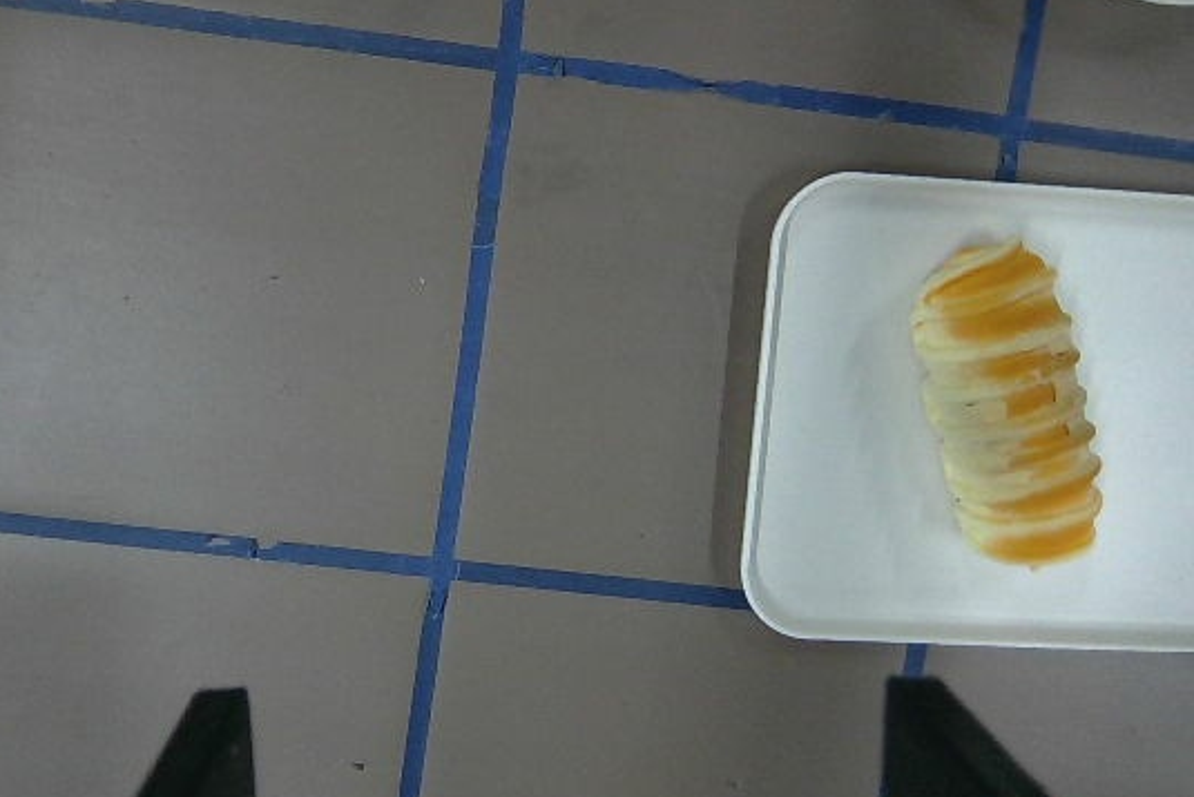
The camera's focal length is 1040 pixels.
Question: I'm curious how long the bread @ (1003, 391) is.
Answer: Approx. 145 mm

